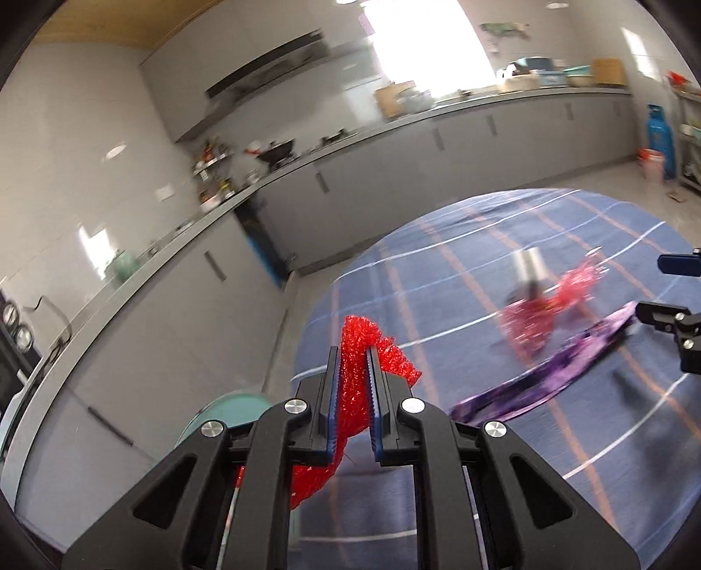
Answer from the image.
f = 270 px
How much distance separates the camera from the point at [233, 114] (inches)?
71.1 inches
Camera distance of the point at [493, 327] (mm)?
244 millimetres
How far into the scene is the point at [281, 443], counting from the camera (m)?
0.062 metres
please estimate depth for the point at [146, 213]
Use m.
1.287 metres
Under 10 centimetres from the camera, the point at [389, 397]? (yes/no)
Yes
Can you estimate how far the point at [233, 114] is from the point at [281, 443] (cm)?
252.8 centimetres
